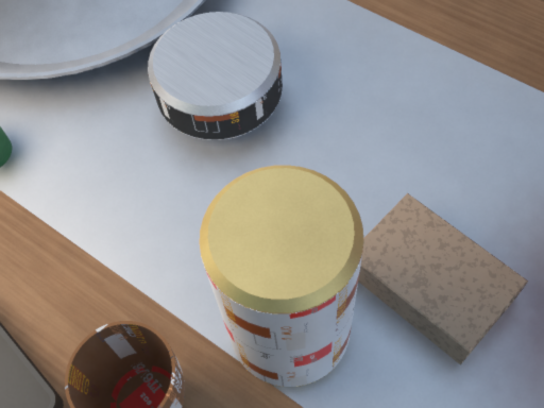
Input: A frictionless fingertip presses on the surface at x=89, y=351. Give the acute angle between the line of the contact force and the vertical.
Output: Around 89°
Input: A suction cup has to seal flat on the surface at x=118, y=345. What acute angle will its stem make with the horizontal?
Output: Around 4°
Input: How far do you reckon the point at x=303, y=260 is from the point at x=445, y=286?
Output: Around 13 cm
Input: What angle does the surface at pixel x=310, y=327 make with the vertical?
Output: Around 0°
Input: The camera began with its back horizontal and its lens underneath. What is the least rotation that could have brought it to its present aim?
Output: Around 29°
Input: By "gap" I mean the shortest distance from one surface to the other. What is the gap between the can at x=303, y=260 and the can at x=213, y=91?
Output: Around 10 cm
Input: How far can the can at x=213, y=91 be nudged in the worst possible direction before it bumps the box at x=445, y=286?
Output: Around 11 cm
